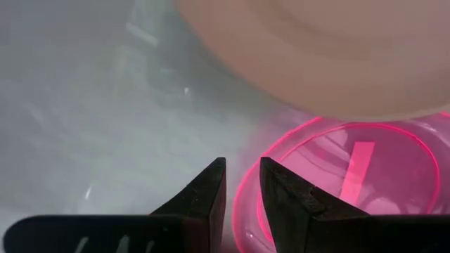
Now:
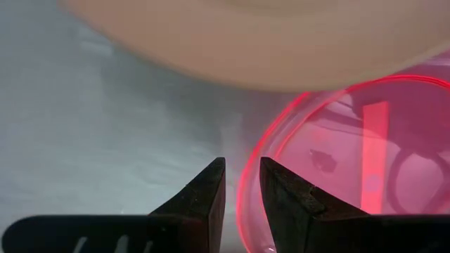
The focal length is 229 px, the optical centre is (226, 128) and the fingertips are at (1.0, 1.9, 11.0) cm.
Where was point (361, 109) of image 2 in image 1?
[353, 145]
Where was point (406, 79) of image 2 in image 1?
[393, 129]
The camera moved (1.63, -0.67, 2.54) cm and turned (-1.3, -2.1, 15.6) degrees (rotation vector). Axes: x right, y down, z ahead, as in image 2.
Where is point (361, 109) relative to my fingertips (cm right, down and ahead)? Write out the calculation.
Match in image 1: (353, 145)
Lens distortion: small
With the camera's turn undone = (353, 145) rotated by (1.3, 2.1, -15.6) degrees = (363, 103)
Parallax in y = 103 − 109 = -6 px, too small to triangulate
Estimated depth ≈ 12.3 cm
Right of the camera = (x − centre x) × depth ÷ focal length = (361 − 226) × 12.3 ÷ 229 = 7.3 cm
Down from the camera = (y − centre y) × depth ÷ focal length = (109 − 128) × 12.3 ÷ 229 = -1.0 cm
Offset = (right, down, depth) − fingertips = (7.3, -1.0, 12.3) − (1.0, 1.9, 11.0) = (6.3, -2.9, 1.3) cm
Would closing now pinch that exact spot? no
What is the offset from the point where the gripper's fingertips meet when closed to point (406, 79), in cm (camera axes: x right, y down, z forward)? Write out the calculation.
Match in image 1: (393, 129)
Lens distortion: small
With the camera's turn undone = (393, 129) rotated by (1.3, 2.1, -15.6) degrees = (400, 76)
Parallax in x = 400 − 406 = -6 px, too small to triangulate
Estimated depth ≈ 11.5 cm
Right of the camera ≈ 9.2 cm
Down from the camera ≈ -2.5 cm
Offset = (right, down, depth) − fingertips = (9.2, -2.5, 11.5) − (1.0, 1.9, 11.0) = (8.2, -4.4, 0.5) cm
Would closing now pinch that exact spot? no
